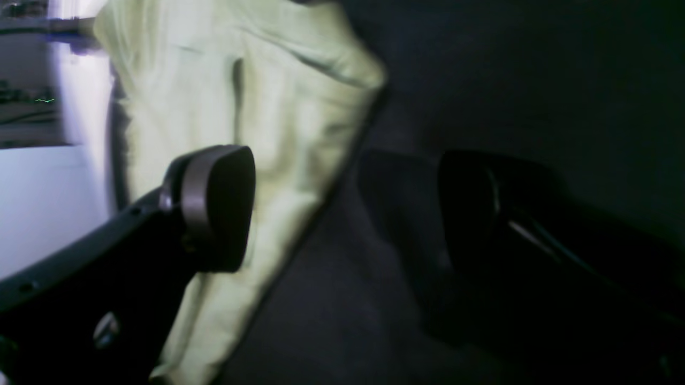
* **the spot at pixel (498,127) or the spot at pixel (664,215) farther away:** spot at pixel (498,127)
* **the spot at pixel (532,89) z-depth (meters):** 0.088
* **farthest of the spot at pixel (431,89) and the spot at pixel (535,121):** spot at pixel (431,89)
* **measured depth of the spot at pixel (274,344) (meters):** 0.216
* **line length the spot at pixel (532,89) to the spot at pixel (274,344) (meters):** 0.220
* **lens-to-spot at pixel (465,29) distance (meters):** 0.099
